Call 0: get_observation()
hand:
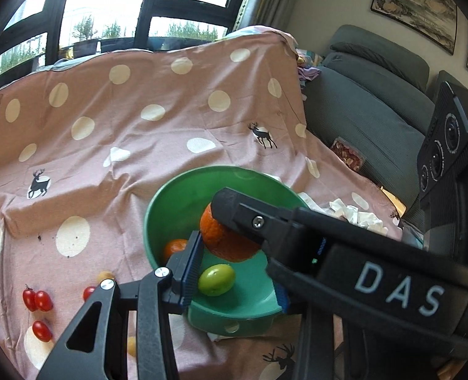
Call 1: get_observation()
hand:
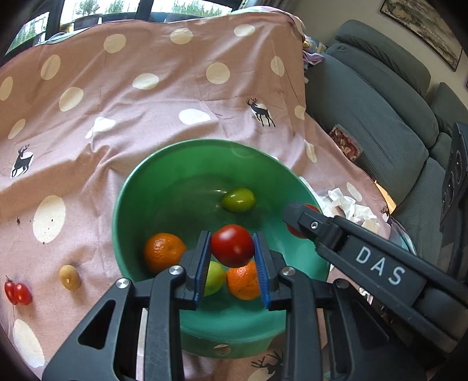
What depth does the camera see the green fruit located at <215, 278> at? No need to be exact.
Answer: 0.15 m
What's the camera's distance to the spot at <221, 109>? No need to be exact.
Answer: 0.40 m
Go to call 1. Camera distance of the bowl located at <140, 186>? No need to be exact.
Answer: 0.15 m
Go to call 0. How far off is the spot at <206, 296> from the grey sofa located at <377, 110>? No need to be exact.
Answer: 0.80 m
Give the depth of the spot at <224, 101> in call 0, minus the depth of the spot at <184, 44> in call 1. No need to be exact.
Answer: 0.15 m
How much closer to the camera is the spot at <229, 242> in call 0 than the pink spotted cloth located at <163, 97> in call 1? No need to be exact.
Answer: 0.25 m
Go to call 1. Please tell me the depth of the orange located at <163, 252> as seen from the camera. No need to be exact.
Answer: 0.14 m
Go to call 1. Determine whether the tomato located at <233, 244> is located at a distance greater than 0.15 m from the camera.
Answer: No
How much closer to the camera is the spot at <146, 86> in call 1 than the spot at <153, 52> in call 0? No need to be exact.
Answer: 0.11 m
